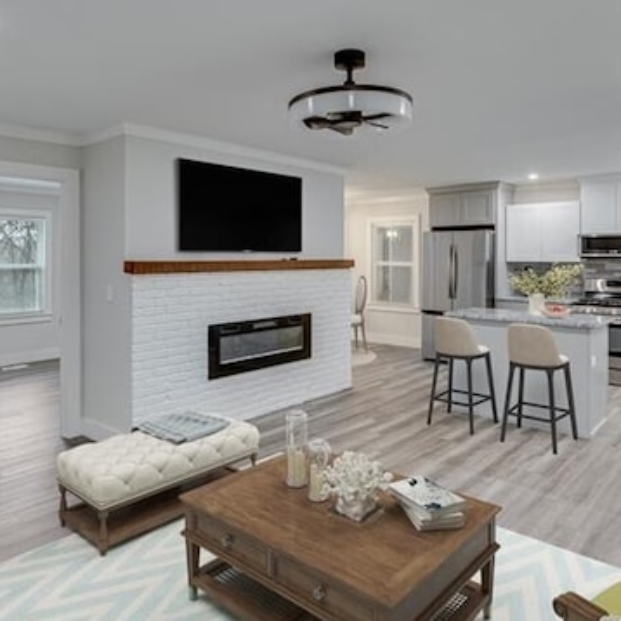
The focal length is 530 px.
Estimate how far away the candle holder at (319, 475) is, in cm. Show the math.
Edges: (320, 438), (319, 502)
Actual size ≈ 26.5 cm
Size in the image = √((320 - 319)² + (502 - 438)²) = 64 px
Depth = focal length × actual size / size in the image = 530 × 26.5 / 64 = 219.5 cm
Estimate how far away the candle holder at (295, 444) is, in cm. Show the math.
Edges: (296, 409), (296, 488)
Actual size ≈ 34.8 cm
Size in the image = 488 - 409 = 79 px
Depth = focal length × actual size / size in the image = 530 × 34.8 / 79 = 233.5 cm
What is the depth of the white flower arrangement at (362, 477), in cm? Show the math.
Edges: (325, 474), (392, 474)
Actual size ≈ 26.2 cm
Size in the image = 392 - 325 = 67 px
Depth = focal length × actual size / size in the image = 530 × 26.2 / 67 = 207.3 cm
